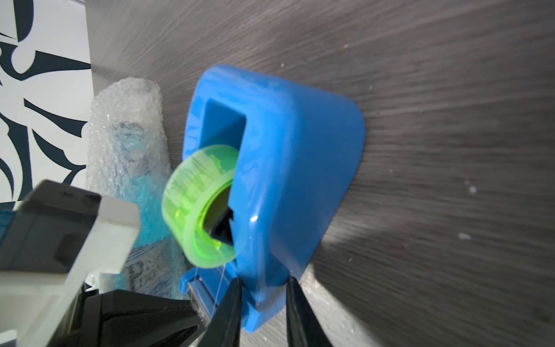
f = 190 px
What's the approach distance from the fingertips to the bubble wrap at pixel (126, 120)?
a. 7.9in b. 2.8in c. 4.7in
c. 4.7in

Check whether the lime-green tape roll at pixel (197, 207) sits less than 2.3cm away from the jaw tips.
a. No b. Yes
a. No

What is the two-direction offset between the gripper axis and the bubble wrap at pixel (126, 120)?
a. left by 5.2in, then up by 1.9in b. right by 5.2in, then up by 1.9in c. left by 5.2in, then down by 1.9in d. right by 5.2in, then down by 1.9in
a. left by 5.2in, then up by 1.9in

